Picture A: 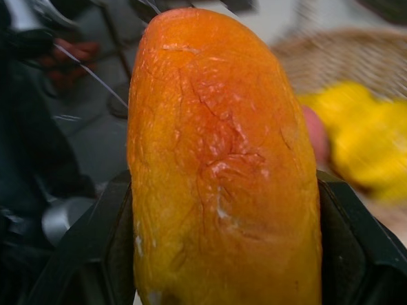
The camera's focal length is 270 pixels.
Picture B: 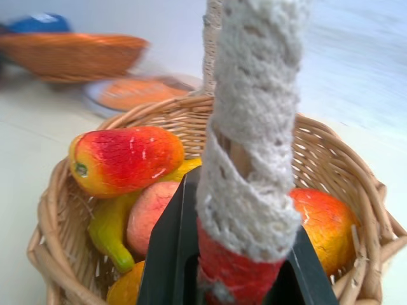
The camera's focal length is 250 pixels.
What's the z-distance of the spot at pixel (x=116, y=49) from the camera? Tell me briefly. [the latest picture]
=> Somewhere near 0.425 m.
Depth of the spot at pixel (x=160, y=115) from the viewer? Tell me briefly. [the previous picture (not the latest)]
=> Somewhere near 0.064 m.
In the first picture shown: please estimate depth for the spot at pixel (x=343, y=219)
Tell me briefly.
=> That's 0.063 m.
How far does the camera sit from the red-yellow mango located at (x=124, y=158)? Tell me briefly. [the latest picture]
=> I'd estimate 0.157 m.
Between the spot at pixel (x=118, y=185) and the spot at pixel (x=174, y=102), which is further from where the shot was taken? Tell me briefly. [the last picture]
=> It's the spot at pixel (x=174, y=102).
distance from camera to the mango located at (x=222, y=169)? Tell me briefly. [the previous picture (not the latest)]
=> About 0.057 m from the camera.
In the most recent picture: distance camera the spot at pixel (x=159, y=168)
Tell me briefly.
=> 0.174 m.
